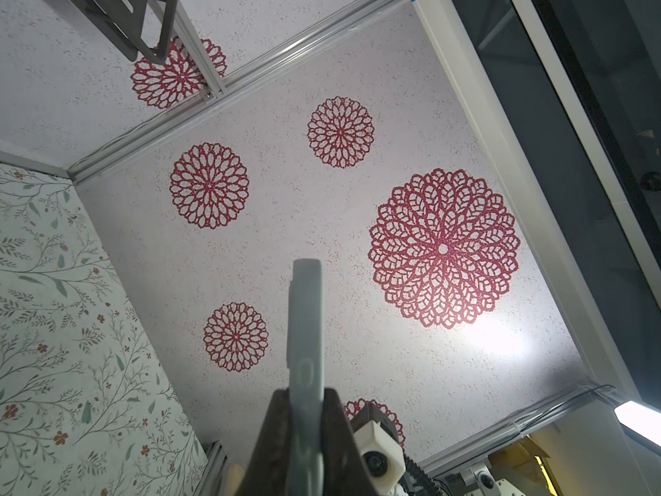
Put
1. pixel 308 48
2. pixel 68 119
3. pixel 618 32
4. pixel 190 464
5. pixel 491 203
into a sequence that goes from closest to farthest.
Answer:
pixel 68 119 < pixel 190 464 < pixel 308 48 < pixel 491 203 < pixel 618 32

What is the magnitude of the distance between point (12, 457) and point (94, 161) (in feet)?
1.939

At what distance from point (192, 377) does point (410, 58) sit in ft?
3.121

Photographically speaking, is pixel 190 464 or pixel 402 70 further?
pixel 402 70

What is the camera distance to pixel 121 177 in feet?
2.205

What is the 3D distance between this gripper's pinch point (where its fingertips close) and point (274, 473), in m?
0.031

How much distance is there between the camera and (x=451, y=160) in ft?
2.413

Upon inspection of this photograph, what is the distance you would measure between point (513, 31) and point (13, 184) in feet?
8.319

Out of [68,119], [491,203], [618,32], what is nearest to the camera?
[68,119]

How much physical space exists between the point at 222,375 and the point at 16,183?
576mm

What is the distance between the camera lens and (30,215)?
0.463m

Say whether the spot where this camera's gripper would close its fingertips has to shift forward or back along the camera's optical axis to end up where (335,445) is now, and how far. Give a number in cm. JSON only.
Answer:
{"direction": "back", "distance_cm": 2.3}

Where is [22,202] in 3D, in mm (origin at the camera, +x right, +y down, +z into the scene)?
(-567, -79, 457)

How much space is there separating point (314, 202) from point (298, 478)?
661 millimetres

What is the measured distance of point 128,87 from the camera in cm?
53.1

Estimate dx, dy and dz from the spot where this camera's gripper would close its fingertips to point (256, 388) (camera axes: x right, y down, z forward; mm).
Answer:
(-189, 295, 625)

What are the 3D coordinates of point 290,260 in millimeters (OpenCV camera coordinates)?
(-109, 30, 714)

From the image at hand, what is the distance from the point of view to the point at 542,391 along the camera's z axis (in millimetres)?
774

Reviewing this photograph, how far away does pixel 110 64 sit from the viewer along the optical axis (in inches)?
18.38

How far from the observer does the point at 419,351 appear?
74.6 cm

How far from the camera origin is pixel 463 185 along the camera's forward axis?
29.14 inches

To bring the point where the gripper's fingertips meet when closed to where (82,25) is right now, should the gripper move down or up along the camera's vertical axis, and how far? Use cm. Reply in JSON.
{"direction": "up", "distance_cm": 36.9}

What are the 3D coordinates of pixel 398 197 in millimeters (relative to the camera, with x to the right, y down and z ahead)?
(167, -120, 728)

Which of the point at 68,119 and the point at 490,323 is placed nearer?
the point at 68,119

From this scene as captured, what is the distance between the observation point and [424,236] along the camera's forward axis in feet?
2.419

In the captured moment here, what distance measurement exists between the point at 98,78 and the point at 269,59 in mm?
363

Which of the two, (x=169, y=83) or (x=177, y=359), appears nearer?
(x=169, y=83)
